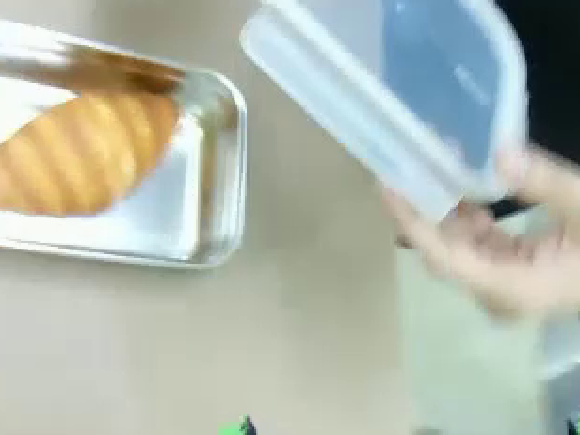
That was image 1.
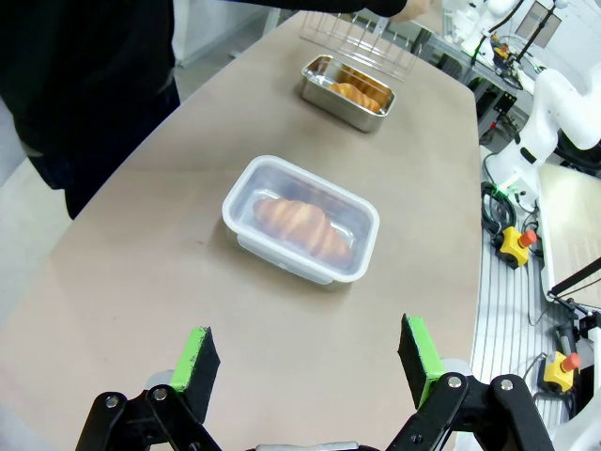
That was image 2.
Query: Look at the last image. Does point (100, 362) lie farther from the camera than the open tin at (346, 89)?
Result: No
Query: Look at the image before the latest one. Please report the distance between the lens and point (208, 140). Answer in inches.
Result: 18.2 inches
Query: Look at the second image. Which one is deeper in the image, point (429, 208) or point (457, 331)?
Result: Point (429, 208)
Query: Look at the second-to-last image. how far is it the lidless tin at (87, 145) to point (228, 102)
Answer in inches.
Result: 3.8 inches
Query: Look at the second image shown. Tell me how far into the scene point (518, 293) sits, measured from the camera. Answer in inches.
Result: 29.4 inches
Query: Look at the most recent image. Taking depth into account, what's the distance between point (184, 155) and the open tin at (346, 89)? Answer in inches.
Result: 13.7 inches
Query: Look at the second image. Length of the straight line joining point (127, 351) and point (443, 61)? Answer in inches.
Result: 114.1 inches
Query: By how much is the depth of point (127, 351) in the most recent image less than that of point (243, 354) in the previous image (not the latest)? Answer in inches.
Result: 4.5 inches
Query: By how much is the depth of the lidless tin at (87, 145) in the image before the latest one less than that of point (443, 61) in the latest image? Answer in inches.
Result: 78.8 inches
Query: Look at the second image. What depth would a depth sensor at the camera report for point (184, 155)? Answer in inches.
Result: 19.6 inches
